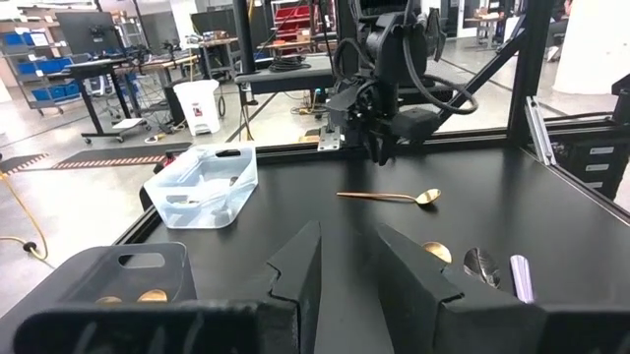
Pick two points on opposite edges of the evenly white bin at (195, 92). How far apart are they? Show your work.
Physical span: about 58.7 cm
Opposite edges: (195, 81), (201, 133)
Apparent span = sqrt((201 - 195)^2 + (133 - 81)^2) = 52 px
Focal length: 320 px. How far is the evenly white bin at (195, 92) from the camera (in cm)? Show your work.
Distance = focal length * physical span / apparent span = 320 * 58.7 / 52 = 361.2 cm
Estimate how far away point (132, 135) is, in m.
4.032
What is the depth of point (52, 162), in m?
3.448
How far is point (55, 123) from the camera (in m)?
4.791
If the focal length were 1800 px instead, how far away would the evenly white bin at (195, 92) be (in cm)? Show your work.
Distance = focal length * physical span / apparent span = 1800 * 58.7 / 52 = 2031.9 cm
